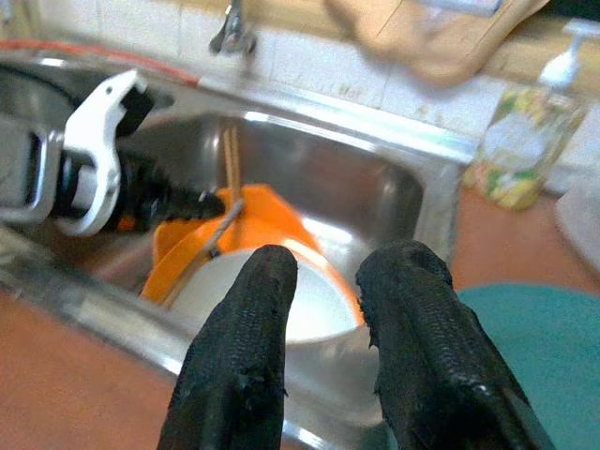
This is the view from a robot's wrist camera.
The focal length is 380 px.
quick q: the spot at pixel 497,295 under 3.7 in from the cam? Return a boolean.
false
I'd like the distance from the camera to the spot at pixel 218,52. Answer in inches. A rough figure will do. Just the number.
22
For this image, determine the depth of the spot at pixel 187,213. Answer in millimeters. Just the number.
314
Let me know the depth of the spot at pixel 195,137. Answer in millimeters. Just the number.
543
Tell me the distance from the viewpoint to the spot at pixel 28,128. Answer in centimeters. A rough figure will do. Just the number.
22
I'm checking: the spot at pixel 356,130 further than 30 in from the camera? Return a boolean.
false
